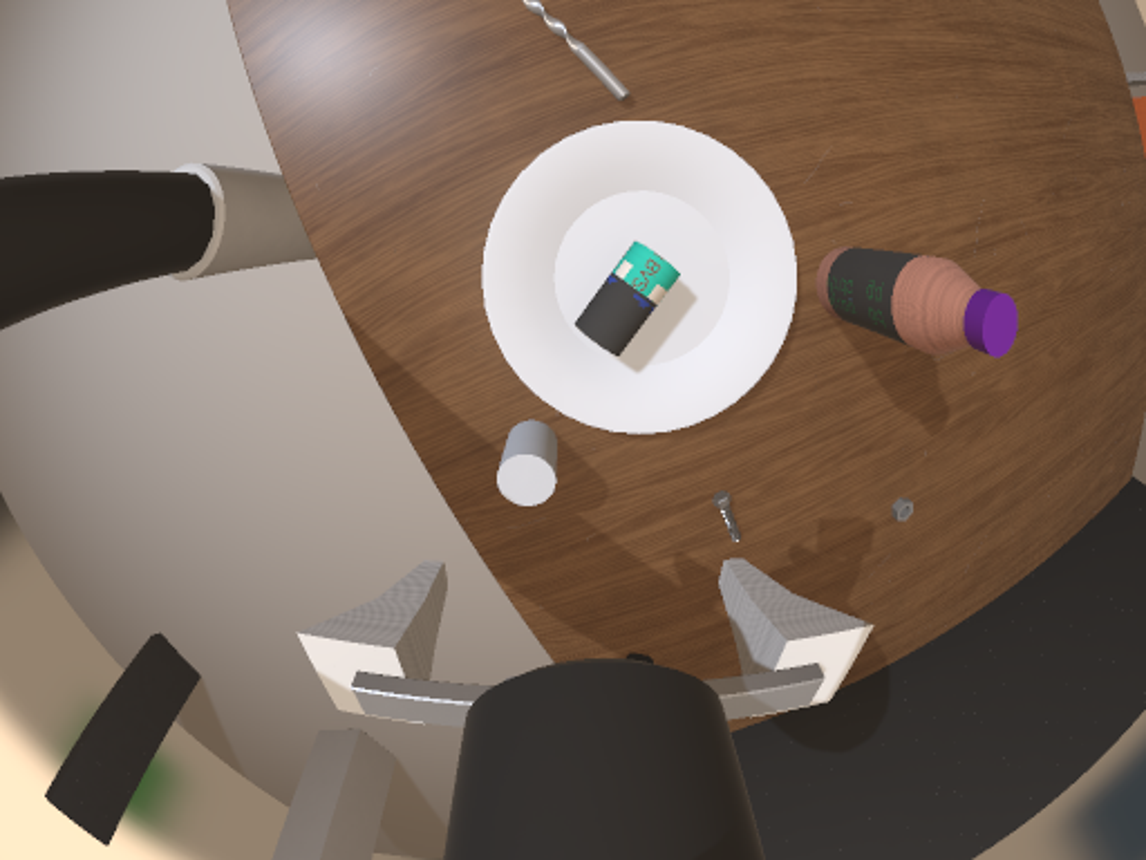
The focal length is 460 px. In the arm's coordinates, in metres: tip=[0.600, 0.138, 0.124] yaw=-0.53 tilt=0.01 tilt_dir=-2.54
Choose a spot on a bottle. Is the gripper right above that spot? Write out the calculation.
Bottle: pixel (916, 301)
Where the gripper would land: (576, 402)
Error right in the image ≈ 0.165 m
Error up in the image ≈ 0.088 m
Image right, in the arm's axes = (cos(yaw), sin(yaw)) = (cos(-0.53), sin(-0.53)) = (0.863, -0.506)
Image up, in the arm's axes = (-sin(yaw), cos(yaw)) = (0.506, 0.863)
Move = error right × image right + error up × image up = 0.165 × (0.863, -0.506) + 0.088 × (0.506, 0.863) = (0.187, -0.008) m
Target = tip + move = (0.600, 0.138) + (0.187, -0.008) = (0.787, 0.130) m
Length of the move = √(0.187² + (-0.008)²) = 0.187 m
Lined up (within 0.02 m)? 0.187 ≥ 0.02, so no
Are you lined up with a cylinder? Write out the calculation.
Cylinder: pixel (529, 464)
Where the gripper would land: (576, 402)
Error right in the image ≈ -0.028 m
Error up in the image ≈ -0.026 m
Image right, in the arm's axes = (cos(yaw), sin(yaw)) = (cos(-0.53), sin(-0.53)) = (0.863, -0.506)
Image up, in the arm's axes = (-sin(yaw), cos(yaw)) = (0.506, 0.863)
Move = error right × image right + error up × image up = -0.028 × (0.863, -0.506) + (-0.026) × (0.506, 0.863) = (-0.037, -0.008) m
Target = tip + move = (0.600, 0.138) + (-0.037, -0.008) = (0.563, 0.130) m
Length of the move = √((-0.037)² + (-0.008)²) = 0.038 m
Lined up (within 0.02 m)? 0.038 ≥ 0.02, so no
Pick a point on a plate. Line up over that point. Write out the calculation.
Plate: pixel (585, 238)
Where the gripper would land: (576, 402)
Error right in the image ≈ 0.004 m
Error up in the image ≈ 0.101 m
Image right, in the arm's axes = (cos(yaw), sin(yaw)) = (cos(-0.53), sin(-0.53)) = (0.863, -0.506)
Image up, in the arm's axes = (-sin(yaw), cos(yaw)) = (0.506, 0.863)
Move = error right × image right + error up × image up = 0.004 × (0.863, -0.506) + 0.101 × (0.506, 0.863) = (0.055, 0.085) m
Target = tip + move = (0.600, 0.138) + (0.055, 0.085) = (0.655, 0.223) m
Length of the move = √(0.055² + 0.085²) = 0.101 m
Lined up before moving (within 0.02 m)? 0.101 ≥ 0.02, so no
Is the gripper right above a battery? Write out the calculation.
Battery: pixel (627, 298)
Where the gripper would land: (576, 402)
Error right in the image ≈ 0.026 m
Error up in the image ≈ 0.068 m
Image right, in the arm's axes = (cos(yaw), sin(yaw)) = (cos(-0.53), sin(-0.53)) = (0.863, -0.506)
Image up, in the arm's axes = (-sin(yaw), cos(yaw)) = (0.506, 0.863)
Move = error right × image right + error up × image up = 0.026 × (0.863, -0.506) + 0.068 × (0.506, 0.863) = (0.057, 0.046) m
Target = tip + move = (0.600, 0.138) + (0.057, 0.046) = (0.657, 0.184) m
Length of the move = √(0.057² + 0.046²) = 0.073 m
Lined up (within 0.02 m)? 0.073 ≥ 0.02, so no
